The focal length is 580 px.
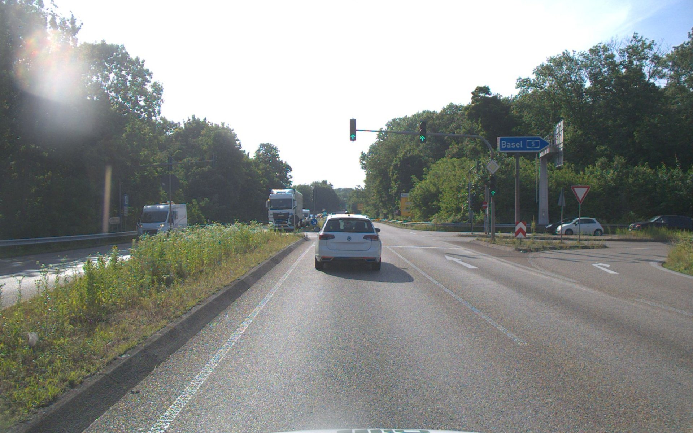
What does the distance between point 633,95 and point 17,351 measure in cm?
7707

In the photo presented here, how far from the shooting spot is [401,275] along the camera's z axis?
573 inches

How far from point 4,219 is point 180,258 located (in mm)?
31391

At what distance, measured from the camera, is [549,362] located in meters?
6.10

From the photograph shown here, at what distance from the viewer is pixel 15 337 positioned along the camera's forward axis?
584 cm

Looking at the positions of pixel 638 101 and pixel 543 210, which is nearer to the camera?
pixel 543 210

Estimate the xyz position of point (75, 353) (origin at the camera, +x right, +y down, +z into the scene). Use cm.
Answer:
(-260, 126, 547)

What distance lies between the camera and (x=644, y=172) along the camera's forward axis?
61881 mm

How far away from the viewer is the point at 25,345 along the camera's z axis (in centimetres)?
578

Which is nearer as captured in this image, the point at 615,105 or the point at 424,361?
the point at 424,361

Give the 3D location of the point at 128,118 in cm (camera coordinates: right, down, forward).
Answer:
(-1757, -704, 4578)

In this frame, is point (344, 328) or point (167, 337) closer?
point (167, 337)

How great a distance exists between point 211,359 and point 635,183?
63.2 metres

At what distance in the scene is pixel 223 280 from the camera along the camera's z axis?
1138 cm

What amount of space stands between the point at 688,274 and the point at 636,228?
29656 millimetres

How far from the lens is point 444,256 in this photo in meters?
21.3

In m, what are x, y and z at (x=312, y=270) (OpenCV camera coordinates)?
(-1.06, 1.44, 15.32)

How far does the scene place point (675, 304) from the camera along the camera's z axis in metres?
10.8

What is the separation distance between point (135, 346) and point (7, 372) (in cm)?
117

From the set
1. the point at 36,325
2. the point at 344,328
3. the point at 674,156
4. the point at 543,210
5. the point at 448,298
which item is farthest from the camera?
the point at 674,156

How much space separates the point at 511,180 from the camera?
59168 millimetres

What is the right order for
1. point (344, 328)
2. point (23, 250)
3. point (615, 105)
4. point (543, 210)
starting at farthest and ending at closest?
point (615, 105)
point (543, 210)
point (23, 250)
point (344, 328)

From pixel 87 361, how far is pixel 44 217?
37.1 metres
